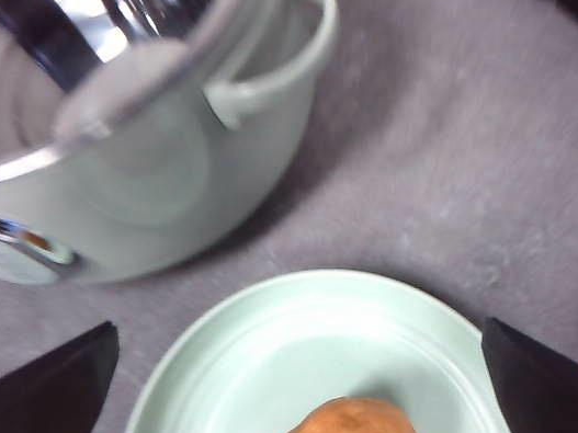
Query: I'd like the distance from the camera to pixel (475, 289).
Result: Estimated at 265 mm.
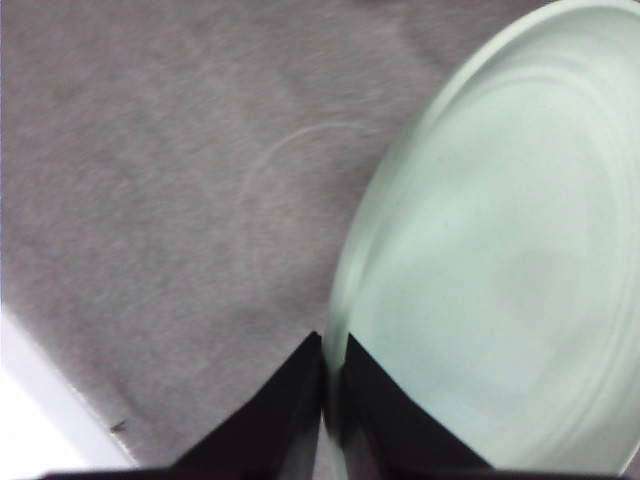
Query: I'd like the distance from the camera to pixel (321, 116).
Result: Estimated at 237 mm.
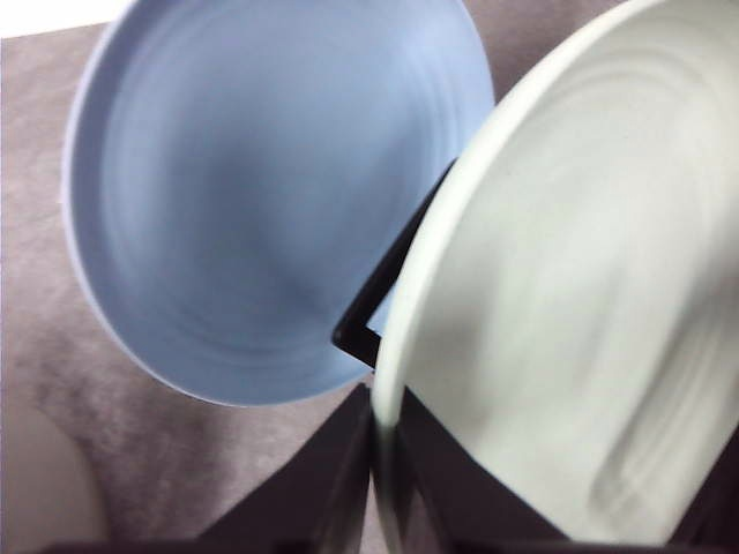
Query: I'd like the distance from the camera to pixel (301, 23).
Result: Estimated at 205 mm.
